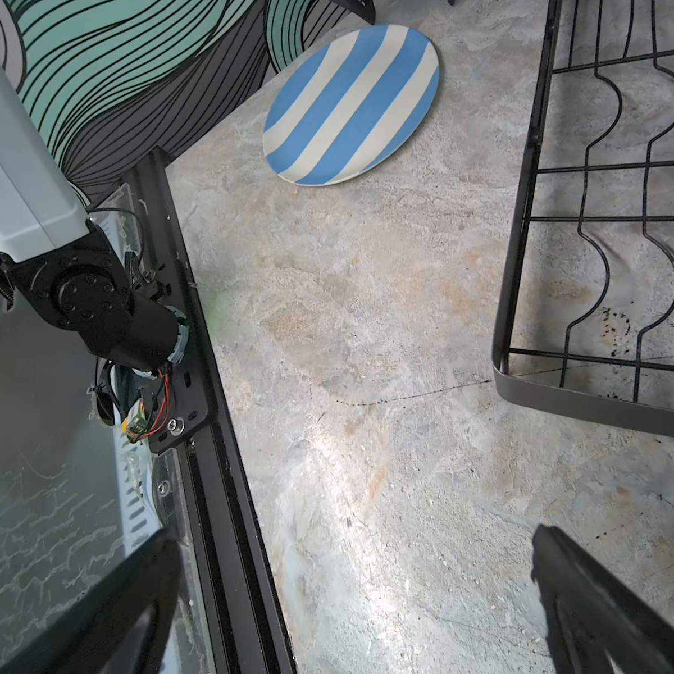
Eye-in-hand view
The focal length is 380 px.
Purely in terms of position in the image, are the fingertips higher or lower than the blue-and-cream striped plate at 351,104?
lower
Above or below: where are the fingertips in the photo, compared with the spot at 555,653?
above
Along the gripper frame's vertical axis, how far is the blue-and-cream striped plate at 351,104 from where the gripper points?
up: 11.2 centimeters
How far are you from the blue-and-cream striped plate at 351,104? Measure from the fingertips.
42.3 centimeters
